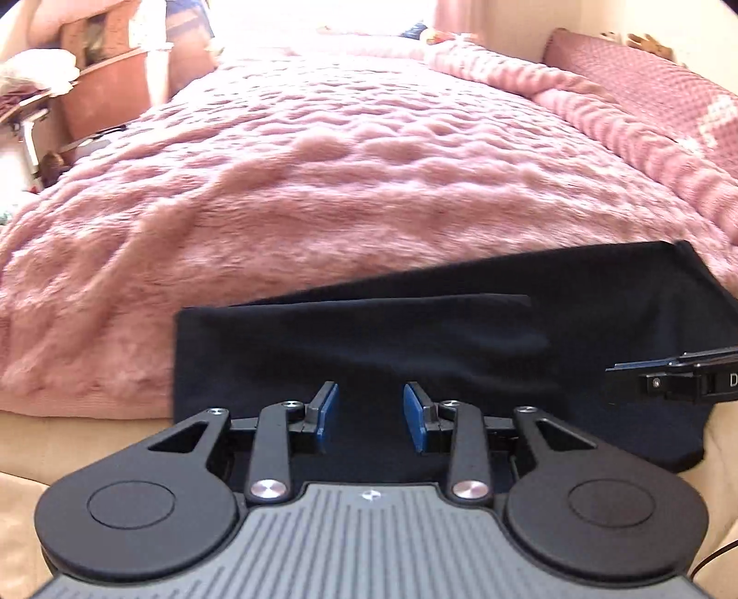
### How far does the fuzzy pink blanket seen at (351, 175) lie from the point of view of this shot (cm)? Number only.
33.0

### So how far away from us is the dark pants seen at (438, 337) in this picture (cm)? Number only.
21.4

### What depth would a depth sensor at the camera report for the spot at pixel (481, 257) (cm)? Number only.
27.6

### From the camera's point of view, is the spot at pixel (515, 359) more than 26 centimeters away? Write 1 for yes and 0 for no.
0

### Please report the distance between the lens and the spot at pixel (452, 314). Measure in cm. Number only.
22.1

### How far is it from the dark pants seen at (438, 337) over to the fuzzy pink blanket seen at (351, 175) (cm)? Number only.
20.2

